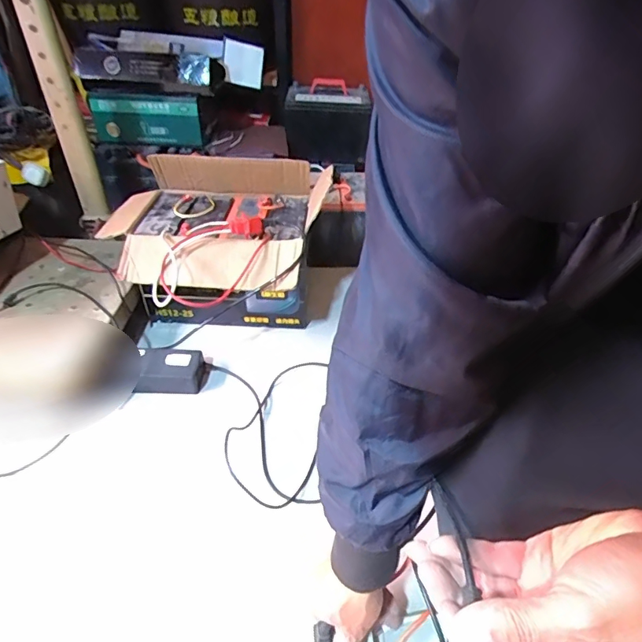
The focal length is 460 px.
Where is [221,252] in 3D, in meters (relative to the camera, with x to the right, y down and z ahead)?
(-0.172, -0.119, 0.797)

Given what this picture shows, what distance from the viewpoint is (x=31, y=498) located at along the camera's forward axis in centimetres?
62.8

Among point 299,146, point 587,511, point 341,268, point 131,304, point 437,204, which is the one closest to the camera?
point 437,204

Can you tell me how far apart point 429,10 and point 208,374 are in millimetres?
733

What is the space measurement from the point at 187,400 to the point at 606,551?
0.651 metres

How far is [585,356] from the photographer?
1.049 ft

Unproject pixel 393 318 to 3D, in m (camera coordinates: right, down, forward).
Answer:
(0.042, -0.002, 0.263)

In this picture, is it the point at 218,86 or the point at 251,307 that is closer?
the point at 251,307

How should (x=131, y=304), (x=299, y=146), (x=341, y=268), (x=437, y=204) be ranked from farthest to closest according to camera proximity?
(x=299, y=146), (x=341, y=268), (x=131, y=304), (x=437, y=204)

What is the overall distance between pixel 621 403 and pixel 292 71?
4.201ft

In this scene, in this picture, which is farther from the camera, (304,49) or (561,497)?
(304,49)

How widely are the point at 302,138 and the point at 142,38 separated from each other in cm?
46.2

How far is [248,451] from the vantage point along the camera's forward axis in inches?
28.27

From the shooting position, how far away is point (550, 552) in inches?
11.48

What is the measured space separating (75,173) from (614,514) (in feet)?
3.331

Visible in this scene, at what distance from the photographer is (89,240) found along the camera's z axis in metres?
0.969

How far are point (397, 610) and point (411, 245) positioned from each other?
1.455 ft

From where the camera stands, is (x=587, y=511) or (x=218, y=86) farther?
(x=218, y=86)

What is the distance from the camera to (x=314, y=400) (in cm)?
80.0

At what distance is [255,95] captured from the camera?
126.3cm

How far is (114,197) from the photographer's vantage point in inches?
45.17

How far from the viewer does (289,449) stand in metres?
0.755

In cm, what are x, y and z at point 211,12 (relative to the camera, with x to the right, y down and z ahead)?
(-26.8, -75.5, 112.6)
